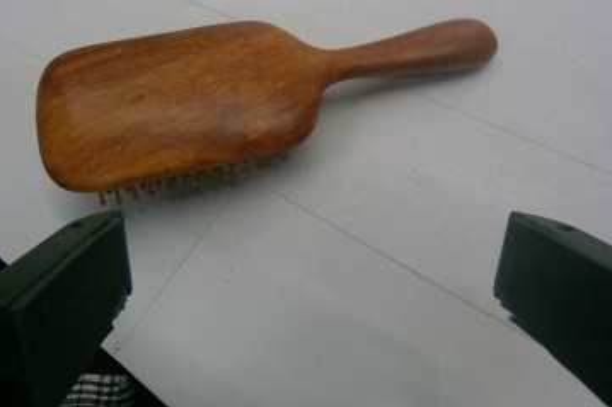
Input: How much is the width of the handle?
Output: 22mm, roughly.
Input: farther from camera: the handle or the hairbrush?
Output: The handle is deeper.
